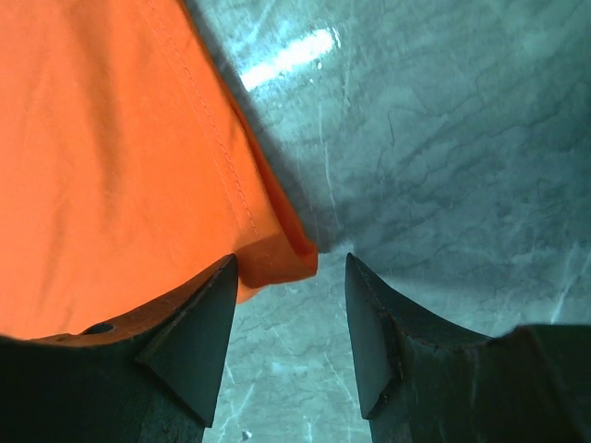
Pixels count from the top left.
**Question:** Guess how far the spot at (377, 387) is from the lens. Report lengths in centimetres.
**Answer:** 8.1 cm

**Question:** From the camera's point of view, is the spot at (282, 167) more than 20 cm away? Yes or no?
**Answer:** no

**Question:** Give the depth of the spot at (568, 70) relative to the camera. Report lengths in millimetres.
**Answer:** 99 mm

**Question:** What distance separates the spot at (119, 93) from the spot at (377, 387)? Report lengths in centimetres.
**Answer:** 14.9 cm

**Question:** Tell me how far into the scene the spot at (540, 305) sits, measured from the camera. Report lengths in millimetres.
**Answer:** 132 mm

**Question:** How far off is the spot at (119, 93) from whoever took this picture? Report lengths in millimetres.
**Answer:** 152 mm

